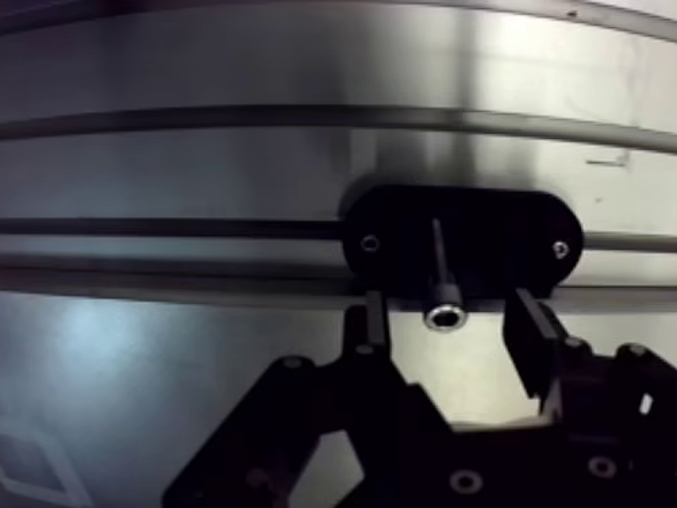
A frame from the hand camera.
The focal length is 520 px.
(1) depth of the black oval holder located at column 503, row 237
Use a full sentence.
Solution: Looking through the camera, the black oval holder located at column 503, row 237 is about 20.6 cm away.
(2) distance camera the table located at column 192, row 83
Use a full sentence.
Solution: Looking through the camera, the table located at column 192, row 83 is about 19.3 cm away.
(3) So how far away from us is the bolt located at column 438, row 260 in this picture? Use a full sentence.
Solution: The scene depth at the bolt located at column 438, row 260 is 18.9 cm.
